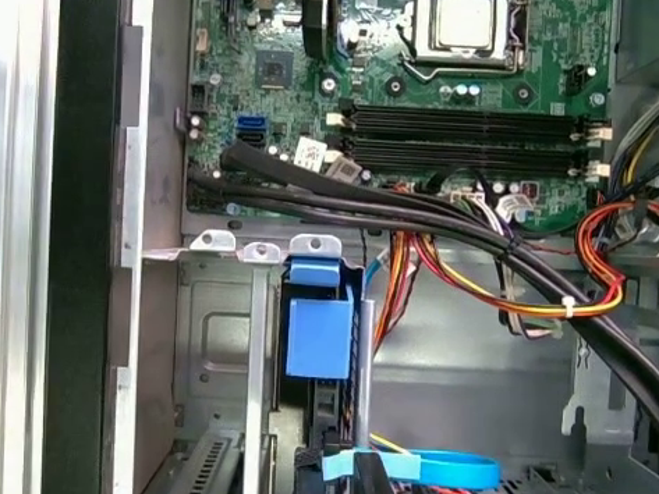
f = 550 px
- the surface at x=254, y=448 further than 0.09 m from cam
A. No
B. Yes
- B
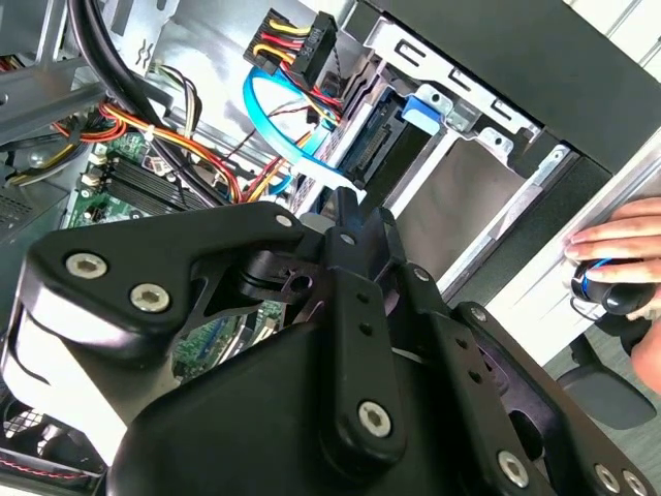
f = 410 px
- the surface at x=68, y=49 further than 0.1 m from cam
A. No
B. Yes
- B
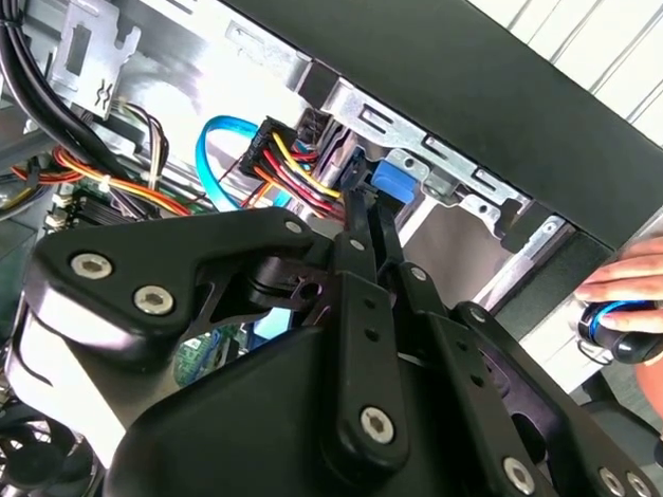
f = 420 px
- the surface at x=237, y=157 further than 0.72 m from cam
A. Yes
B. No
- B
